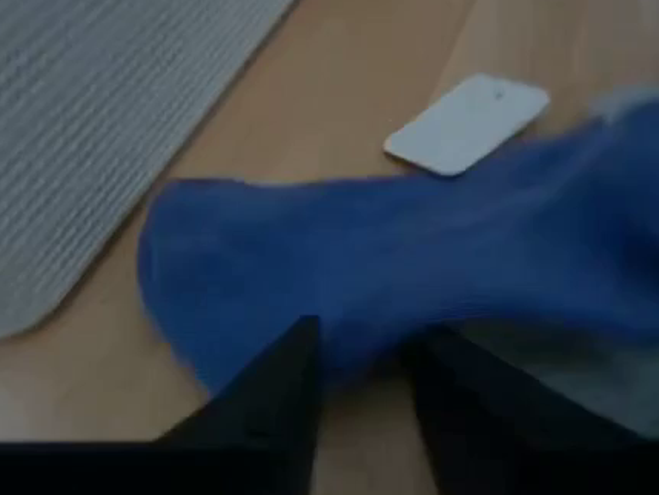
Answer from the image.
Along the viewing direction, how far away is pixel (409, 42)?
203 mm

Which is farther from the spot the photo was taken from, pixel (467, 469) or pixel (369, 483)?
pixel (369, 483)

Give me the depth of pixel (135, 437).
125 mm

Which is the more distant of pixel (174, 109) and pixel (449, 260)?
pixel (174, 109)

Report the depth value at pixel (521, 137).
164 mm

